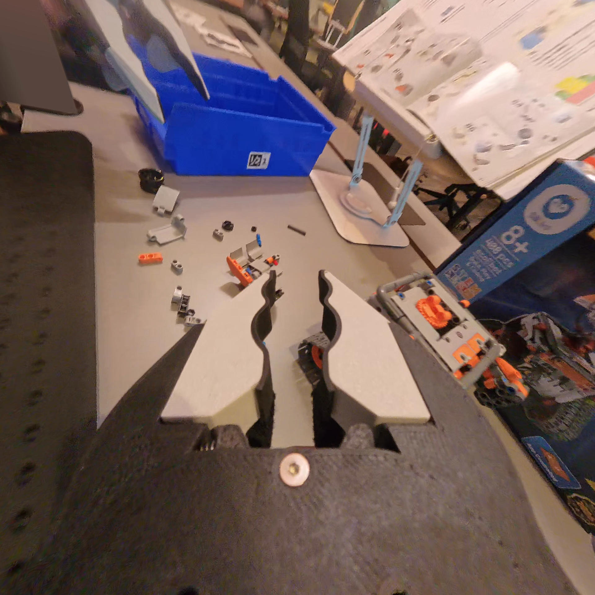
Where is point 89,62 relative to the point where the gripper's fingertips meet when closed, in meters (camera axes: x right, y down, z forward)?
(-0.357, -0.388, 0.275)

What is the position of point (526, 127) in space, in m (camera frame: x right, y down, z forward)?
(0.265, -0.197, 0.289)

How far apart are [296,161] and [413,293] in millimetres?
372

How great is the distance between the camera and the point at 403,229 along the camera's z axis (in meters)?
0.534

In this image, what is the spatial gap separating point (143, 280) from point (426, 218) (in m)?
0.615

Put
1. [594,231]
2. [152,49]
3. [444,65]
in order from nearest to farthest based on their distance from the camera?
[594,231] < [152,49] < [444,65]

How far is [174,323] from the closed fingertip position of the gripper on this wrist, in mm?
164

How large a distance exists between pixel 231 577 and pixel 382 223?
0.532m

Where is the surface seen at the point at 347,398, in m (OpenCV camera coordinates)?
(0.014, 0.027, 0.068)

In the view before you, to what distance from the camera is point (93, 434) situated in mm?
169

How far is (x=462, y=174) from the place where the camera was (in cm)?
31.2

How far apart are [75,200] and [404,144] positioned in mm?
424

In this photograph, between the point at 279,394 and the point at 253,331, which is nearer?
the point at 253,331

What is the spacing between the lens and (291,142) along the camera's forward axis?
1.419 feet

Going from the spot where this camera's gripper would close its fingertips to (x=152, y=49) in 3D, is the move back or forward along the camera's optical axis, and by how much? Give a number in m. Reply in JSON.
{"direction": "forward", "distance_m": 0.141}

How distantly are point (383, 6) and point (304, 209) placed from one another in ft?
22.106

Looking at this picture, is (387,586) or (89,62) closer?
(387,586)

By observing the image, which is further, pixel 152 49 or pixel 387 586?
pixel 152 49

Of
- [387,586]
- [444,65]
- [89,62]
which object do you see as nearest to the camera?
[387,586]

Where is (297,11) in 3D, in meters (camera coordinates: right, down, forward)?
(0.001, -2.314, 2.021)

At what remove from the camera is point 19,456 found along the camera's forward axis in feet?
0.492

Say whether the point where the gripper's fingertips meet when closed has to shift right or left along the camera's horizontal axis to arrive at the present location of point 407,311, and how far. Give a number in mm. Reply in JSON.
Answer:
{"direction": "right", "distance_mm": 88}

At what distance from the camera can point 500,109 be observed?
0.305 metres

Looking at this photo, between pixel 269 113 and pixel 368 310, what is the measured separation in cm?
63.9

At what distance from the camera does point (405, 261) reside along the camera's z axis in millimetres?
461

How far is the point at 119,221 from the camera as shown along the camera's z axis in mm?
301

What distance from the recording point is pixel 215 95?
493 mm
